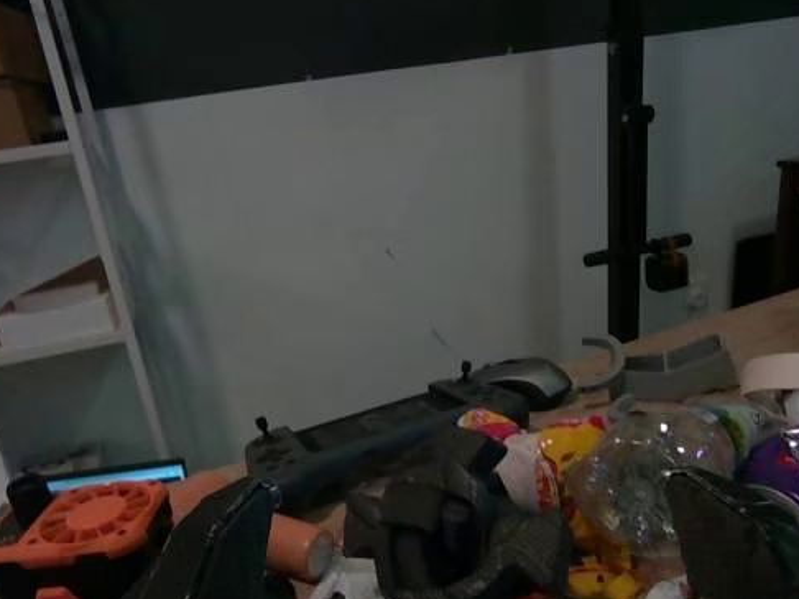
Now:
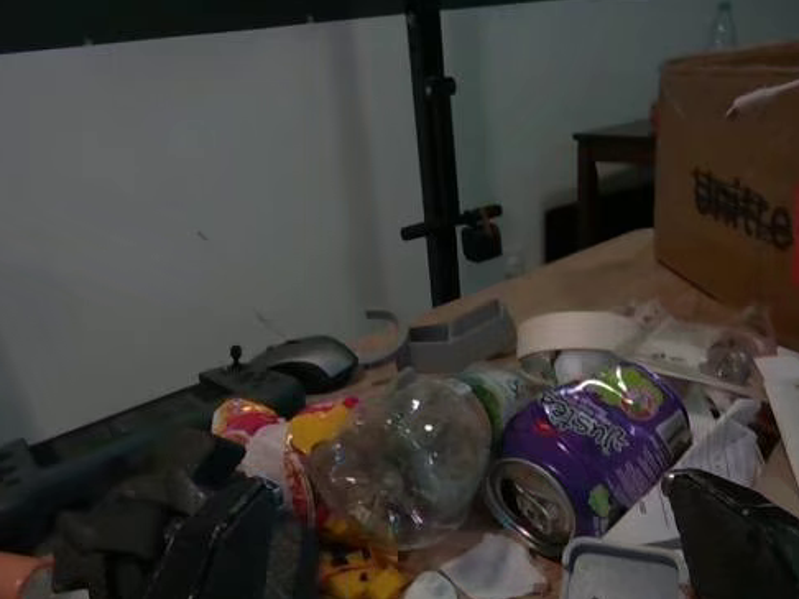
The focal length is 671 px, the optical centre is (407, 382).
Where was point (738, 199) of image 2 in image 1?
out of view
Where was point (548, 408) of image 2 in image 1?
[792, 443]
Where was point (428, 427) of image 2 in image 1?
[680, 449]
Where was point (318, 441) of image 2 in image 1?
[568, 453]
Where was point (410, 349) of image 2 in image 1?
[625, 377]
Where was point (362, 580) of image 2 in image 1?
[599, 580]
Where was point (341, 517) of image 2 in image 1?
[586, 521]
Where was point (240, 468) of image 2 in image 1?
[497, 468]
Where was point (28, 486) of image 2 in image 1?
[304, 465]
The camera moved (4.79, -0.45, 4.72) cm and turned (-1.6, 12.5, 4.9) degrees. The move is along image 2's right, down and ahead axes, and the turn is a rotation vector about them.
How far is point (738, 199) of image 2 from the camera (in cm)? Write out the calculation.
Same point in image 1: out of view, so can't triangulate
Depth ≈ 48.0 cm
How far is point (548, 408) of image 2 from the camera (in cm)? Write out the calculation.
Same point in image 1: (792, 443)
Lens distortion: small
Without the rotation = (792, 443) rotated by (1.6, -12.5, -4.9) degrees = (619, 395)
Shift in x = 619 - 548 = 71 px
Pixels from centre = 619 - 407 = 212 px
Depth = (focal length × move right - pixels from centre × move ahead) / shift = (671 × 4.79 - 212 × 4.72) / 71 = (3214.09 - 1000.64) / 71 = 2213.45 / 71 = 31.2 cm
